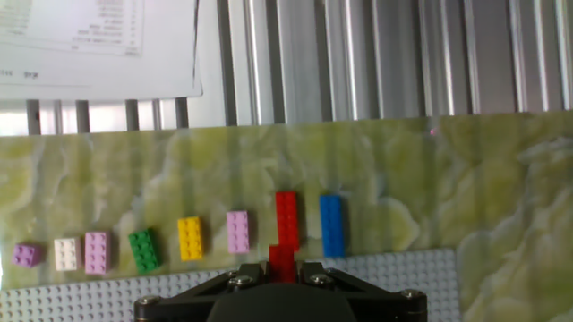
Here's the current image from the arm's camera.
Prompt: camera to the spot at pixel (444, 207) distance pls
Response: 325 mm

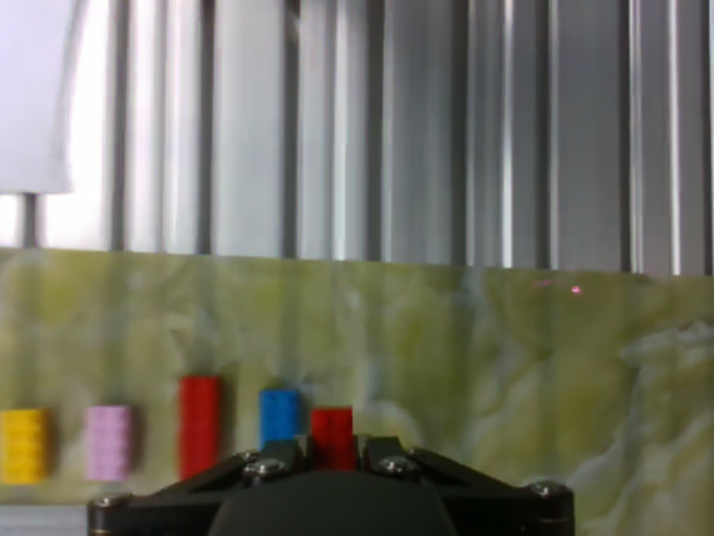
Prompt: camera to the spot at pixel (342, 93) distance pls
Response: 311 mm

